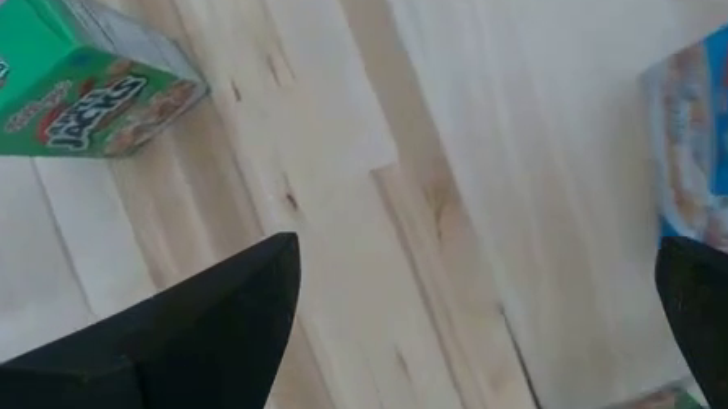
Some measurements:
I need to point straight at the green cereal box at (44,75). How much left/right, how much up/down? 168mm left / 17mm up
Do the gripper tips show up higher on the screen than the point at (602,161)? no
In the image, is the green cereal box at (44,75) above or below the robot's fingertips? above
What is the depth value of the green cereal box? approximately 211mm
